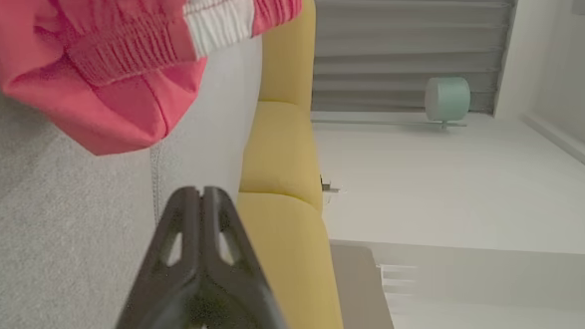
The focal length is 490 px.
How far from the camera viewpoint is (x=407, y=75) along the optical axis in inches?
154.68

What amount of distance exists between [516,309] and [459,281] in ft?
0.883

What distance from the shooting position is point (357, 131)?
358.0 centimetres

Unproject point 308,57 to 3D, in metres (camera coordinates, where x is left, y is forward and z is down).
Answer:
(-0.086, 2.978, -0.641)

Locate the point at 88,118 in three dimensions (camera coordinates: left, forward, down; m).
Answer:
(0.069, 0.156, -0.016)

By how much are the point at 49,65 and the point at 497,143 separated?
11.822ft

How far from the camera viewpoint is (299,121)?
267.9cm

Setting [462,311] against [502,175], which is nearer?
[462,311]

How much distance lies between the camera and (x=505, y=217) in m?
2.475

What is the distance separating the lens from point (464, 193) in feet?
8.807

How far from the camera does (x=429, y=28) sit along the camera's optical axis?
3.794 m

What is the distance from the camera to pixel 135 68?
0.150 meters

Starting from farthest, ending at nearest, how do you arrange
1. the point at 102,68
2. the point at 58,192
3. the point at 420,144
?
the point at 420,144
the point at 58,192
the point at 102,68

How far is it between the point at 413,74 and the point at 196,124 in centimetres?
336.3

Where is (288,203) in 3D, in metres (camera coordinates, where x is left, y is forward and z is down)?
(0.019, 1.788, 0.142)

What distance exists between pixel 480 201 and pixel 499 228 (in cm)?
26.8

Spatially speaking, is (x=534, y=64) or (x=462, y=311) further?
(x=534, y=64)

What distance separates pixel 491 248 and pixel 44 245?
2.204 m

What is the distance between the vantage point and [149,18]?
0.138 meters

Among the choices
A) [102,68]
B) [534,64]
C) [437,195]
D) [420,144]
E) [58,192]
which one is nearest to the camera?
[102,68]

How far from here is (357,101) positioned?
13.118 feet

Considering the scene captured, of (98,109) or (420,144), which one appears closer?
(98,109)

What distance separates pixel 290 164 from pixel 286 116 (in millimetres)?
691
